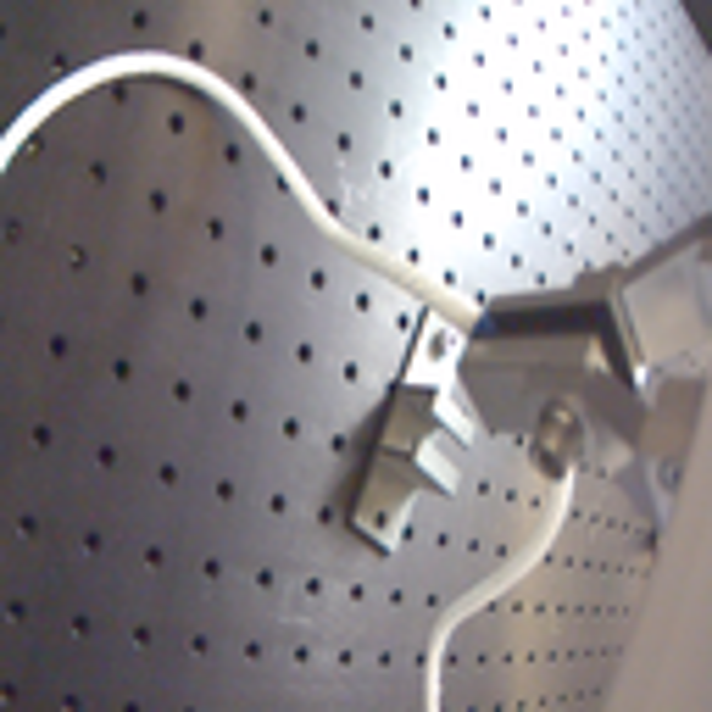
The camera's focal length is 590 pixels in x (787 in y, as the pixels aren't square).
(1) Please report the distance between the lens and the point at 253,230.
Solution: About 9.2 in.
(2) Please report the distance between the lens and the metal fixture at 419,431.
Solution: About 10.7 in.
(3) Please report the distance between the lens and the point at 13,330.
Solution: About 7.1 in.
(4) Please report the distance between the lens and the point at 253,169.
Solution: About 9.1 in.
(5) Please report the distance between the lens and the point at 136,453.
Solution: About 8.1 in.
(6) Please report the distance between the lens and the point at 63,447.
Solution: About 7.5 in.
